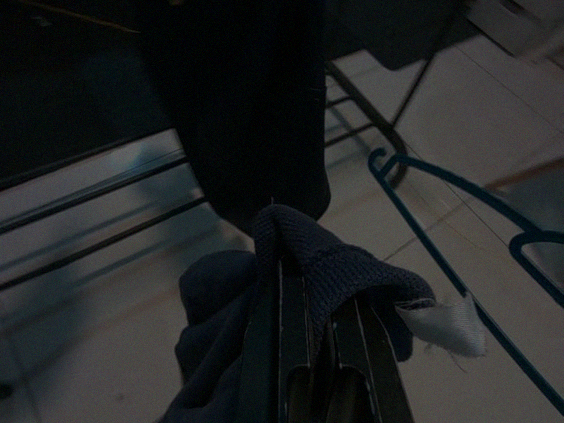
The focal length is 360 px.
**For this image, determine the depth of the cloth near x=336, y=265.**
77 millimeters.

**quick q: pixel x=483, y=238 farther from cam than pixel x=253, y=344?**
Yes.

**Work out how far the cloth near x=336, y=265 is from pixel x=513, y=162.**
1283 millimeters.

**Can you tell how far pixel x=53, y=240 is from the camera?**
798 millimeters.

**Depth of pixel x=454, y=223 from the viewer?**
984 millimeters.

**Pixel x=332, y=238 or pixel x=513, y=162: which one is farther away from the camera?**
Pixel x=513, y=162.

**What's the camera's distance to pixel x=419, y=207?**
986 millimeters.

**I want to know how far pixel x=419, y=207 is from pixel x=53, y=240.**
928 millimeters.

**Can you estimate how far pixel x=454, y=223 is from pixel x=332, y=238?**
1007 millimeters.

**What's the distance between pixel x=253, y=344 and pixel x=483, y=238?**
1070 millimeters.

